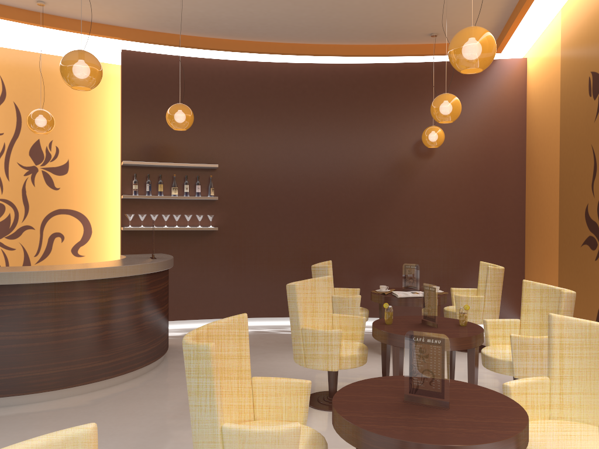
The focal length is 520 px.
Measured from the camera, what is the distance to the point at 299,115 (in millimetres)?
7534

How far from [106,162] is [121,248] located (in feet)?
4.72

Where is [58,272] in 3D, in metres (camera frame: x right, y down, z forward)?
(-1.99, 0.40, 4.28)

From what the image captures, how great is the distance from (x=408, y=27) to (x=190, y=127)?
10.5 feet

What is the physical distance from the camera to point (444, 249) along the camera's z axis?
7435mm

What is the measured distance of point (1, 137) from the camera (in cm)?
692

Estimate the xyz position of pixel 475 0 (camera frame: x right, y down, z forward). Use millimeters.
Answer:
(1983, -2516, 5834)

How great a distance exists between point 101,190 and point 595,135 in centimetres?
627

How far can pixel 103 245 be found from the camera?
759 cm

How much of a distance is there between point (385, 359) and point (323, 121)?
13.4 feet

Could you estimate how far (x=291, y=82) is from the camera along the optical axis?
24.7 feet

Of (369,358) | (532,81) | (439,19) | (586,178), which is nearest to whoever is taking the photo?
(586,178)

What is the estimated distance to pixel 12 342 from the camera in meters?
4.18

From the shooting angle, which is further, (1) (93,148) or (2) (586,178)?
(1) (93,148)

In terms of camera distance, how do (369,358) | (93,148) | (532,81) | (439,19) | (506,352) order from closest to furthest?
(506,352), (369,358), (439,19), (532,81), (93,148)

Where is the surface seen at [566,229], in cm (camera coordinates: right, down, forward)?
(283, 5, 550)

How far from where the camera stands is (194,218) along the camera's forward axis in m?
7.31

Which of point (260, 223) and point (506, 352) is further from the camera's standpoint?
point (260, 223)

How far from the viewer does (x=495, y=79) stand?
24.0 feet

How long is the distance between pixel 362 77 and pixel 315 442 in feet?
19.8

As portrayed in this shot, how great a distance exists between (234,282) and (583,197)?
4541 millimetres

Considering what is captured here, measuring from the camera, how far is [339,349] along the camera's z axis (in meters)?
4.02
